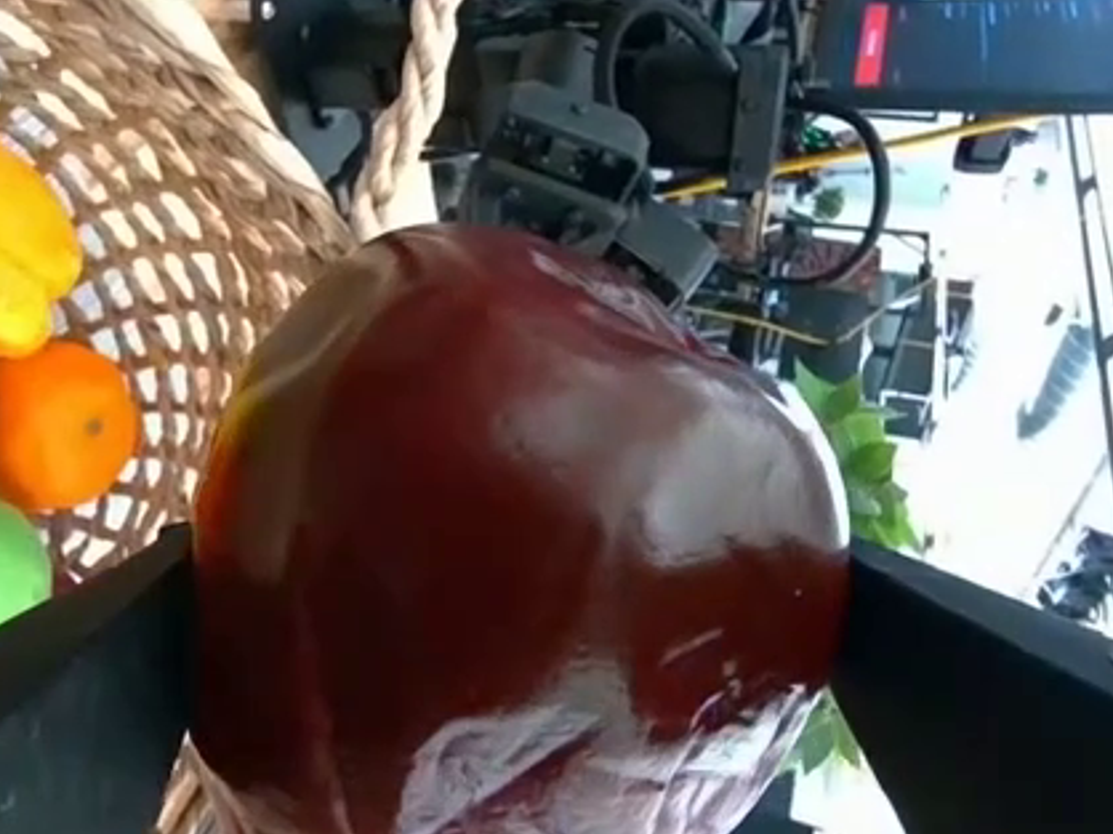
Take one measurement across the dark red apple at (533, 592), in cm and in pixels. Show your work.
Real size ≈ 6.9 cm
Edge pixels: (196, 536), (835, 642)
Size in pixels = sqrt((835 - 196)^2 + (642 - 536)^2) = 648 px
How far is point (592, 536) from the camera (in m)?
0.077
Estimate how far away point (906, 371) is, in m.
5.174
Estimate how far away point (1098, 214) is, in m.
4.133
